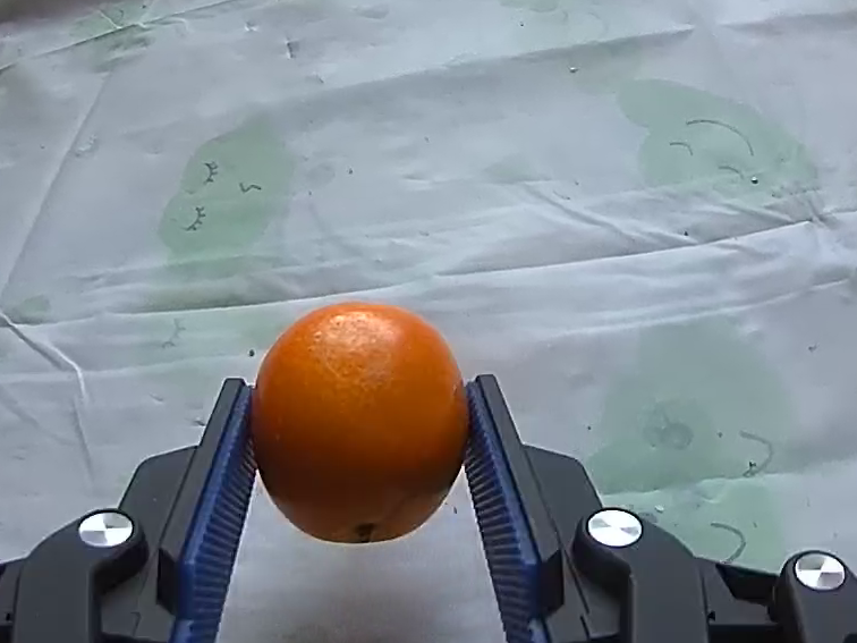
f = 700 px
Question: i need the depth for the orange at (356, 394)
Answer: 0.10 metres, roughly.

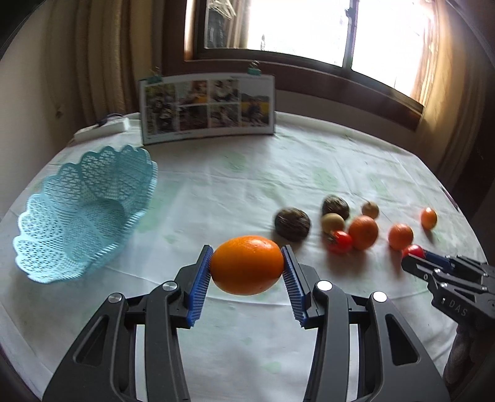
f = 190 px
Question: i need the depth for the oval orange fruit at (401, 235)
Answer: 0.18 metres, roughly.

